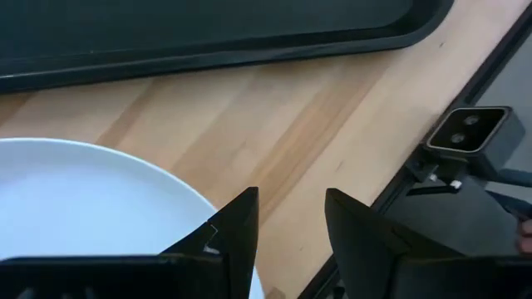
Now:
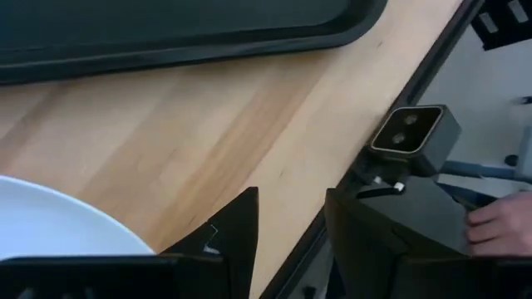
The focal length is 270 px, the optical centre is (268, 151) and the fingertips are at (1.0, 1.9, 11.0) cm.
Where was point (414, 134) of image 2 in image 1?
[474, 135]
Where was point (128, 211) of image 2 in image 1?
[208, 188]
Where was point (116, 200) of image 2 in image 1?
[198, 179]
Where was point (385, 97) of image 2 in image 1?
[443, 98]
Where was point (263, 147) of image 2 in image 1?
[324, 140]
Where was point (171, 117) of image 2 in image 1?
[246, 110]
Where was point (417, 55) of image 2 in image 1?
[480, 54]
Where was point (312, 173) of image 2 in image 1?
[367, 167]
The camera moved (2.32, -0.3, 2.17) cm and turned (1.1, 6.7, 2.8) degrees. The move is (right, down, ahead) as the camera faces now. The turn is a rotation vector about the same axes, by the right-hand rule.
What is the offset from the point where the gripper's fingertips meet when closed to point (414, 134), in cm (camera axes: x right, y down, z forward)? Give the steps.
In image 1: (474, 135)
Lens distortion: small, but there's too little parallax to triangulate reliably
Depth by eye ≈ 19.0 cm
Right of the camera = (x − centre x) × depth ÷ focal length = (414 − 268) × 19.0 ÷ 270 = 10.3 cm
Down from the camera = (y − centre y) × depth ÷ focal length = (134 − 151) × 19.0 ÷ 270 = -1.2 cm
From the fingertips = (right, down, depth) − fingertips = (10.3, -1.2, 19.0) − (1.0, 1.9, 11.0) = (9.3, -3.1, 8.0) cm
Between the fingers? no
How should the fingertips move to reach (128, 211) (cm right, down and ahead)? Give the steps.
In image 1: (208, 188)
Lens distortion: small
With the camera's turn undone = (208, 188) rotated by (-1.1, -6.7, -2.8) degrees = (176, 198)
Shift in x = 176 − 128 = 48 px
Pixels from centre = 176 − 268 = -92 px
Depth = (focal length × move right − pixels from centre × move ahead) ÷ shift = (270 × 2.32 − (-92) × 2.17) ÷ 48 = (626.4 − (-199.64)) ÷ 48 = 826.04 ÷ 48 = 17.2 cm
Right of the camera = (x − centre x) × depth ÷ focal length = (128 − 268) × 17.2 ÷ 270 = -8.9 cm
Down from the camera = (y − centre y) × depth ÷ focal length = (211 − 151) × 17.2 ÷ 270 = 3.8 cm
From the fingertips = (right, down, depth) − fingertips = (-8.9, 3.8, 17.2) − (1.0, 1.9, 11.0) = (-9.9, 1.9, 6.2) cm
Between the fingers? no
